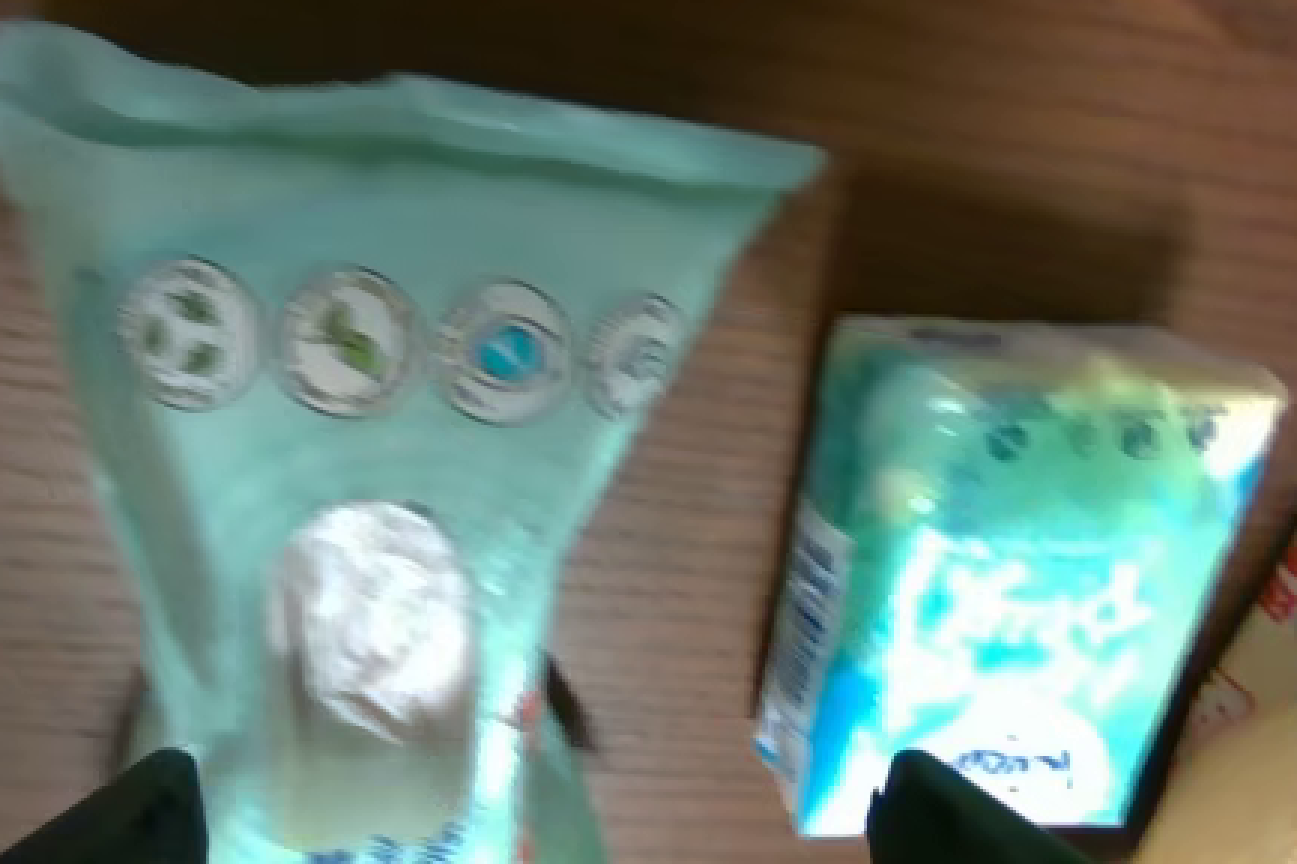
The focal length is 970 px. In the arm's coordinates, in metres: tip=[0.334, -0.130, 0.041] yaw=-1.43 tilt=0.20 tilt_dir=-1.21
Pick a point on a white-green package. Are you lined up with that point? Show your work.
White-green package: at (381, 273)
Going straight down, the gripper lands at: (488, 681)
Error right in the image ≈ -0.009 m
Error up in the image ≈ 0.049 m
Image right, in the arm's axes = (cos(yaw), sin(yaw)) = (cos(-1.43), sin(-1.43)) = (0.140, -0.990)
Image up, in the arm's axes = (-sin(yaw), cos(yaw)) = (0.990, 0.140)
Move = error right × image right + error up × image up = -0.009 × (0.140, -0.990) + 0.049 × (0.990, 0.140) = (0.047, 0.016) m
New position = tip + move = (0.334, -0.130) + (0.047, 0.016) = (0.381, -0.114) m
Length of the move = √(0.047² + 0.016²) = 0.050 m
Lined up (within 0.02 m)? 0.050 ≥ 0.02, so no
